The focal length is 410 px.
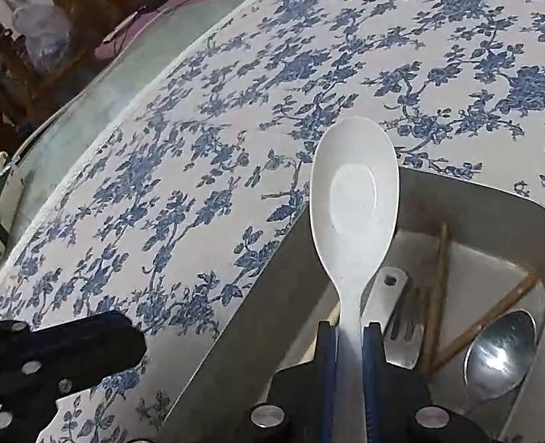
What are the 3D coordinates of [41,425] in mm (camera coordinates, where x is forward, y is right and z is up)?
(104, -76, -62)

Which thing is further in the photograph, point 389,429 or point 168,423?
point 168,423

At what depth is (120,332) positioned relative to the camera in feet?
0.494

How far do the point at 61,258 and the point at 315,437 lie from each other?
385mm

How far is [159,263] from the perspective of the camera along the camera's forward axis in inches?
12.20

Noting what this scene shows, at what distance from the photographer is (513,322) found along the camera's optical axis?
163mm

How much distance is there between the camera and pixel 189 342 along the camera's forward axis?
25.3cm

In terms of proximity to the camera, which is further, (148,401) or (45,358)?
(148,401)

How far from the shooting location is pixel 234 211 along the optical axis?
0.307m

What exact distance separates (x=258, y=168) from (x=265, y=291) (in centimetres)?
15.0

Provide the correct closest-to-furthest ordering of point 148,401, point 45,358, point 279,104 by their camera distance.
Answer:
point 45,358 < point 148,401 < point 279,104

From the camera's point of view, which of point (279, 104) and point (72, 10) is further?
point (72, 10)

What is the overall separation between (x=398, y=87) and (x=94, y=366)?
0.297 m

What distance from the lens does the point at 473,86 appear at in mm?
283

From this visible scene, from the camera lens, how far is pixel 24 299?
37.7 centimetres

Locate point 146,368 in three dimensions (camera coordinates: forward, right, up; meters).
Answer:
(0.255, -0.087, -0.095)

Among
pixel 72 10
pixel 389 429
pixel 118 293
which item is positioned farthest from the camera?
pixel 72 10

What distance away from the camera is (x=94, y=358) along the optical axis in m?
0.138

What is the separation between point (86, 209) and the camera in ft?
1.349

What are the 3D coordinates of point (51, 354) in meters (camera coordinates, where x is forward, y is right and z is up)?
(0.126, -0.080, -0.045)

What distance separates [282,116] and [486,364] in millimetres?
259

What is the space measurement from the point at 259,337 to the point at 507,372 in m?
0.120

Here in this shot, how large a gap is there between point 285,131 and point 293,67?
0.107 meters
